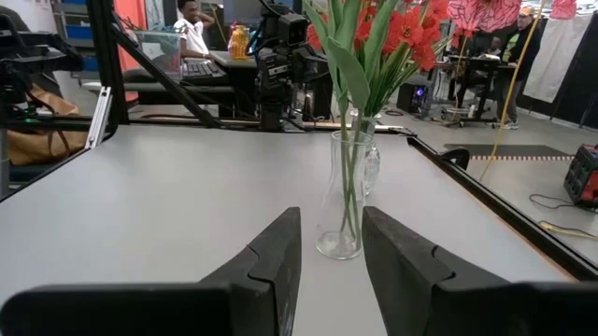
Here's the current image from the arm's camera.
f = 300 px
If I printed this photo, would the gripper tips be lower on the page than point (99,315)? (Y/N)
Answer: N
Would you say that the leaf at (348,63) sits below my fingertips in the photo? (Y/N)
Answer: N
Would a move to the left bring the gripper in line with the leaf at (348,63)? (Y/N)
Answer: N
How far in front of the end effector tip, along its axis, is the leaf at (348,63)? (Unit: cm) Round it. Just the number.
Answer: 17
